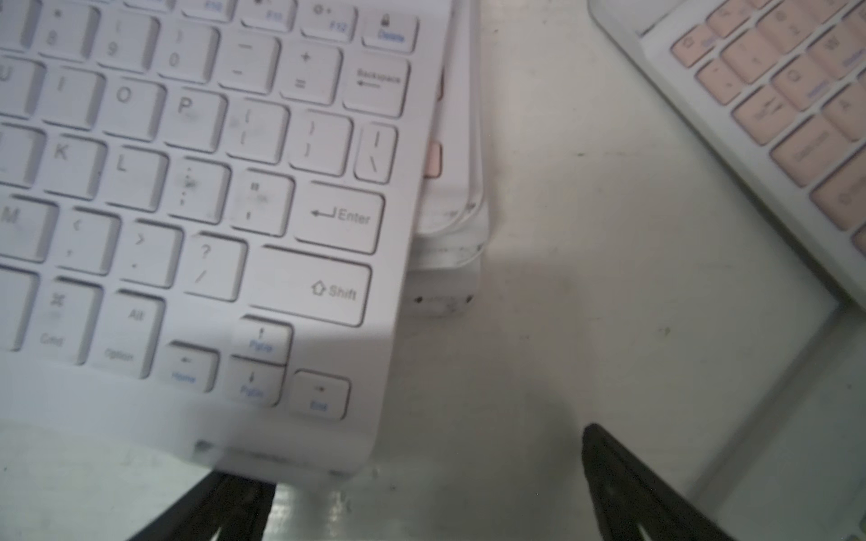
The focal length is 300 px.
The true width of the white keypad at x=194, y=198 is 1.8 cm.
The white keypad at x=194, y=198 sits 8.7 cm from the camera.
